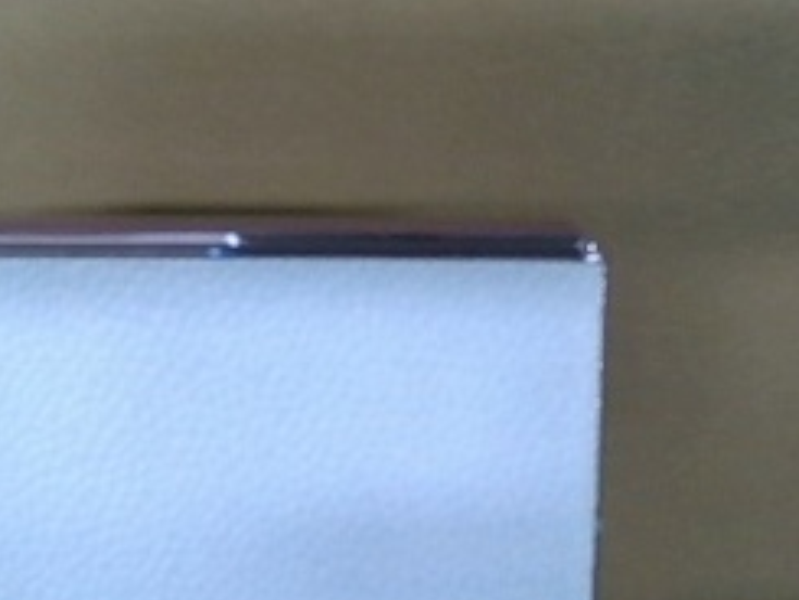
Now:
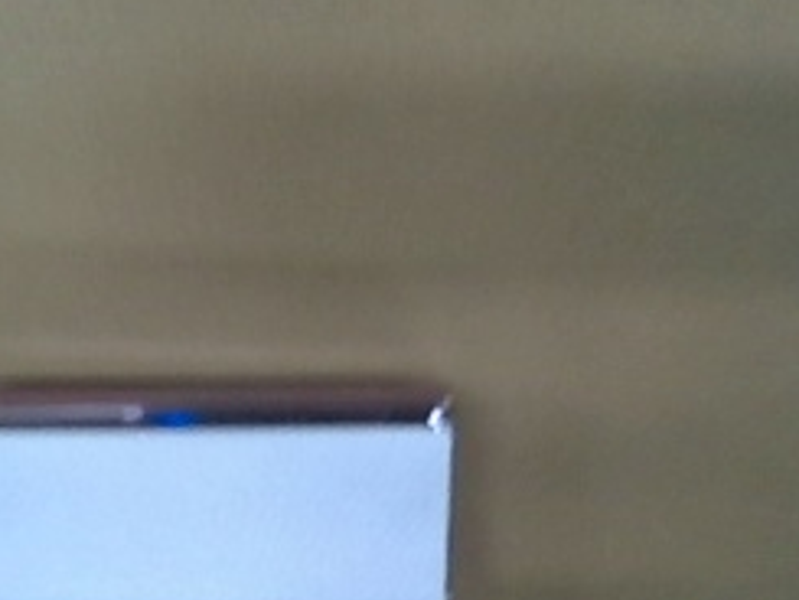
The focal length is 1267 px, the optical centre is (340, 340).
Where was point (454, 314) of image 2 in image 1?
[761, 253]
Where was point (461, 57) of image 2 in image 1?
out of view
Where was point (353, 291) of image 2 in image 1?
[647, 232]
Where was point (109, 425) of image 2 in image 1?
moved
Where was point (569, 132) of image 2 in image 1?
out of view
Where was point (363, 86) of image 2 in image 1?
out of view
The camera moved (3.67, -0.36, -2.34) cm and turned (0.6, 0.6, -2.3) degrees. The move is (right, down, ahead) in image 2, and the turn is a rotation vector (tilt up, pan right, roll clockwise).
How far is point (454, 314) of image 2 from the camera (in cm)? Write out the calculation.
Match in image 1: (761, 253)
Lens distortion: small
With the camera's turn undone = (761, 253) rotated by (-0.6, -0.6, 2.3) degrees = (749, 283)
Parallax in x = 749 - 454 = 295 px
Pixels from centre = 749 - 340 = 409 px
Depth = (focal length * move right - pixels from centre * move ahead) / parallax = (1267 * 3.67 - 409 * (-2.34)) / 295 = (4649.89 - (-957.06)) / 295 = 5606.95 / 295 = 19.0 cm
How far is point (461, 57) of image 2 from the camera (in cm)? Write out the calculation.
Match in image 1: out of view, so can't triangulate
Depth ~ 17.9 cm
